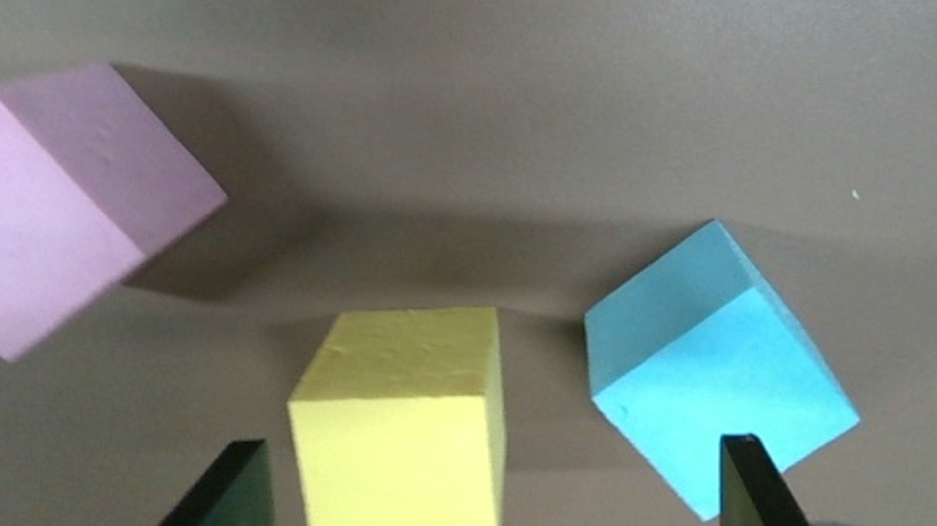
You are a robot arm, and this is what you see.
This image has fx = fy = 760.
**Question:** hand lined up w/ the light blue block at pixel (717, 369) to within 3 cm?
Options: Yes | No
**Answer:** No

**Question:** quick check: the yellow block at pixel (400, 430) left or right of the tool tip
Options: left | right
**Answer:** left

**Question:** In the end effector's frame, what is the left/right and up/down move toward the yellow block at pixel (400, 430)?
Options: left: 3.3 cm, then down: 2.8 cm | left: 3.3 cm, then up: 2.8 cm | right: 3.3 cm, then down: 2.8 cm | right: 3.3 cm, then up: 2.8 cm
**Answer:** left: 3.3 cm, then down: 2.8 cm

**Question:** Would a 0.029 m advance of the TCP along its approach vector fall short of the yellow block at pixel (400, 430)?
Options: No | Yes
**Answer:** Yes

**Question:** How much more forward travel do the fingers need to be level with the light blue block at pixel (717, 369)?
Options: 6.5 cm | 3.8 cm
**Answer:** 6.5 cm

